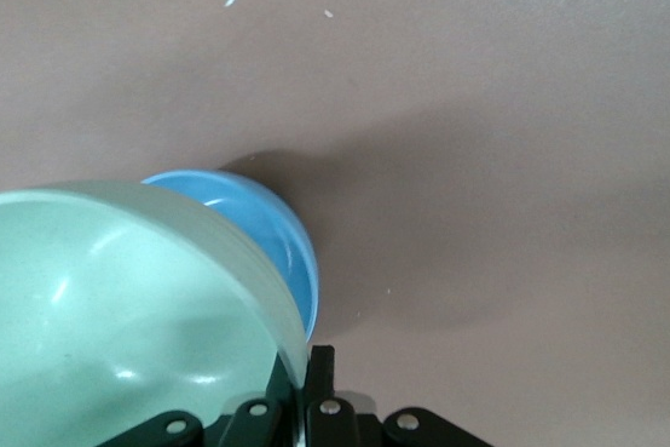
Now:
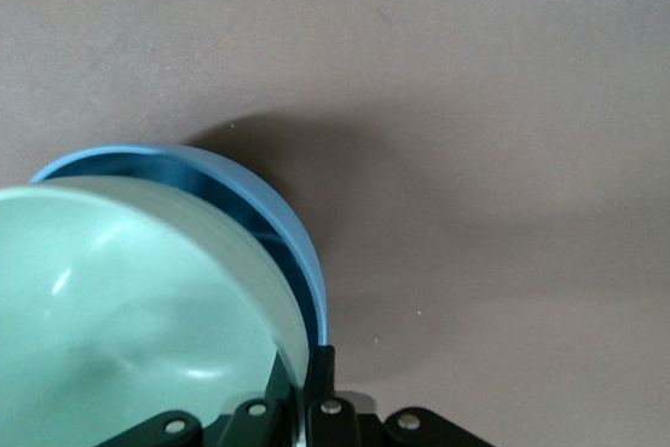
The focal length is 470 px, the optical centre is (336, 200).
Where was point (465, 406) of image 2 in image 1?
[427, 364]
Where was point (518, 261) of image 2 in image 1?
[455, 248]
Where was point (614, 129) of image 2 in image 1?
[511, 153]
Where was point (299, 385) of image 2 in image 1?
on the gripper
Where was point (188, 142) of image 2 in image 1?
[220, 170]
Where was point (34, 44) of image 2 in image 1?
[114, 104]
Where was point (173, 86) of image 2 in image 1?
[210, 131]
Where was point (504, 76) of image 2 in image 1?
[434, 120]
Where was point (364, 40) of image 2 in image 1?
[340, 98]
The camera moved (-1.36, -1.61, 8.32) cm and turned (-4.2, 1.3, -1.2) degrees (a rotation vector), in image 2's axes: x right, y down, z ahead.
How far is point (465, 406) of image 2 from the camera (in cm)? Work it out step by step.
Match in image 1: (427, 364)
Lens distortion: small
Corrected for the turn = (427, 364) rotated by (4.2, -1.3, 1.2) degrees = (411, 327)
Shift in y = 327 - 406 = -79 px
Pixels from centre = 327 - 200 = 127 px
Depth = (focal length × move down - pixels from centre × move ahead) / shift = (470 × (-1.61) - 127 × 8.32) / (-79) = (-756.7 - 1056.64) / (-79) = -1813.34 / (-79) = 23.0 cm
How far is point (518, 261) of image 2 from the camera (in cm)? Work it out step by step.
Match in image 1: (455, 248)
Lens distortion: small
Corrected for the turn = (455, 248) rotated by (4.2, -1.3, 1.2) degrees = (442, 216)
Shift in x = 442 - 518 = -76 px
Pixels from centre = 442 - 336 = 106 px
Depth = (focal length × move right - pixels from centre × move ahead) / shift = (470 × (-1.36) - 106 × 8.32) / (-76) = (-639.2 - 881.92) / (-76) = -1521.12 / (-76) = 20.0 cm
